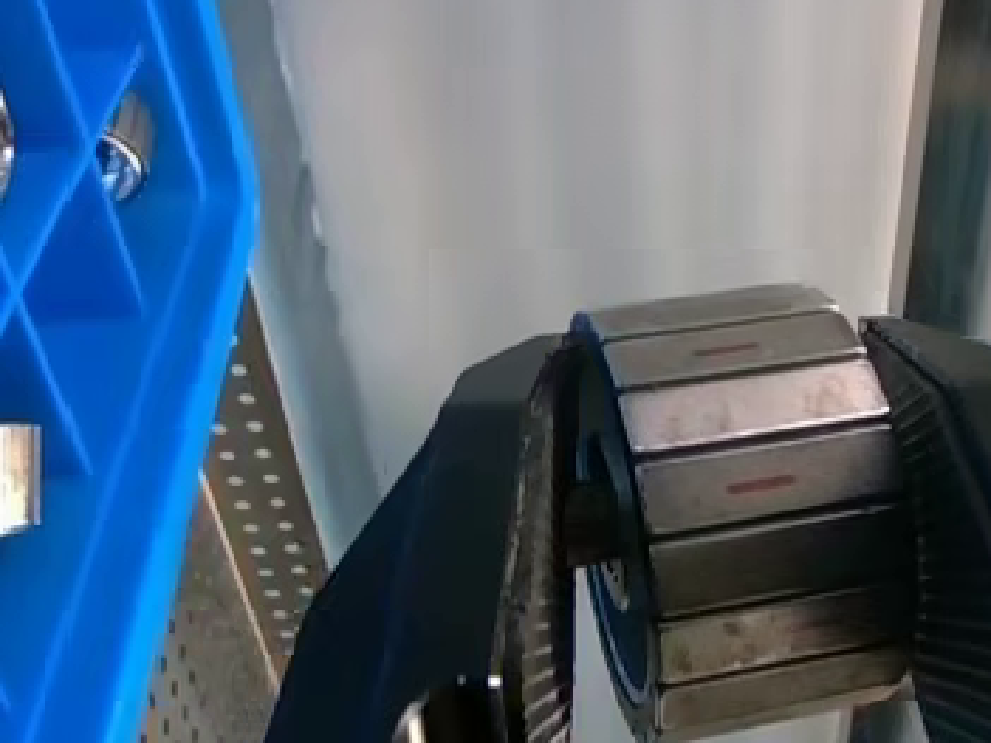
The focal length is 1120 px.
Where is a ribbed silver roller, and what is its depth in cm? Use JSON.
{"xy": [752, 569], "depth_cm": 8.4}
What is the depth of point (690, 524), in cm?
8.3
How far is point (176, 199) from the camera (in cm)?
29.9
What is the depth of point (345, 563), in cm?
7.2
